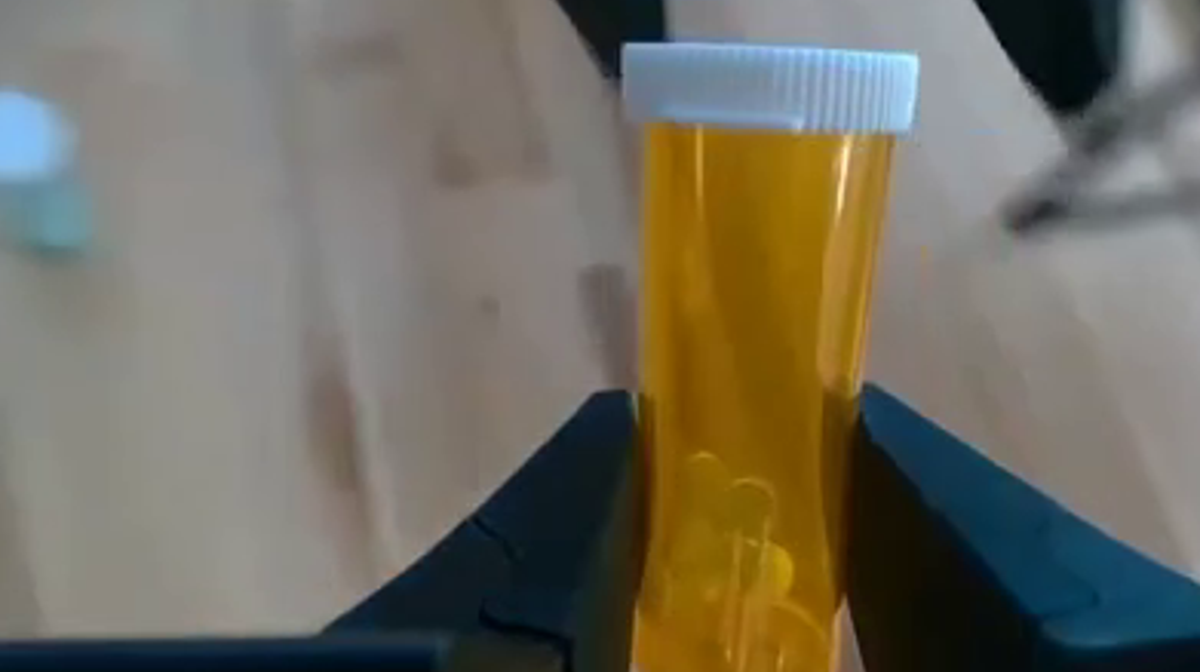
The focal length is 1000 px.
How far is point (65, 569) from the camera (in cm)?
28.6
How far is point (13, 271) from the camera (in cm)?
31.7
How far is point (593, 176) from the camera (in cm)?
39.6
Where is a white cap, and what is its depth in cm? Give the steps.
Location: (698, 84)
Edge pixels: (623, 80), (917, 95)
Size in the image = sqrt((917 - 623)^2 + (95 - 80)^2) = 294 px
Real size ≈ 2.7 cm
Depth = focal length * real size / size in the image = 1000 * 2.7 / 294 = 9.2 cm
